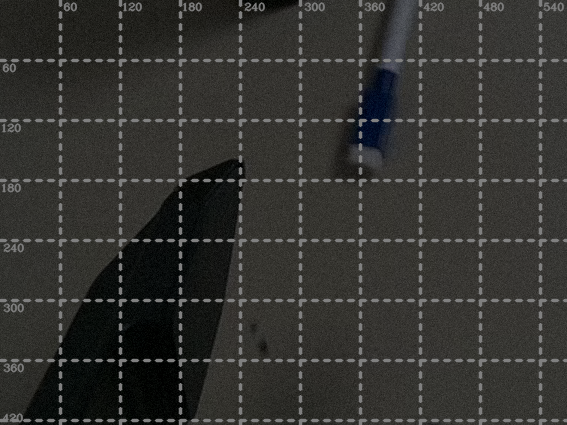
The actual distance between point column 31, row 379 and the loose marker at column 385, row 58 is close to 18 cm.
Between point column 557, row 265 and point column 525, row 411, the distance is 5 cm.
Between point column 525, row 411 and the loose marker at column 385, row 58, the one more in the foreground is point column 525, row 411.
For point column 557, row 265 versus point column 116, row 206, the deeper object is point column 116, row 206.
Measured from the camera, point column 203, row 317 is 10 cm away.
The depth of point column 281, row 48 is 24 cm.
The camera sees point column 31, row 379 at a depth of 23 cm.
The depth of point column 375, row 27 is 24 cm.
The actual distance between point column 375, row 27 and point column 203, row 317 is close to 17 cm.
